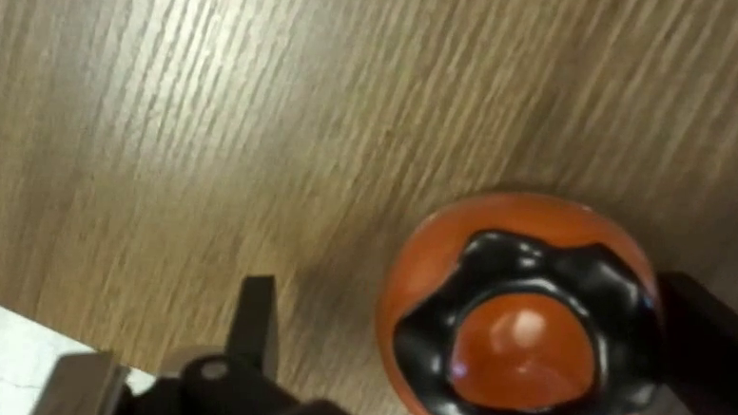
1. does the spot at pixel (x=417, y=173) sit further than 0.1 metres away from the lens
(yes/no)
Yes.
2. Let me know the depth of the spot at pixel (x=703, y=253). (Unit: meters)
0.169 metres.
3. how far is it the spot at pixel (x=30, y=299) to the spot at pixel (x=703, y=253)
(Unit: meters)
0.179 metres.
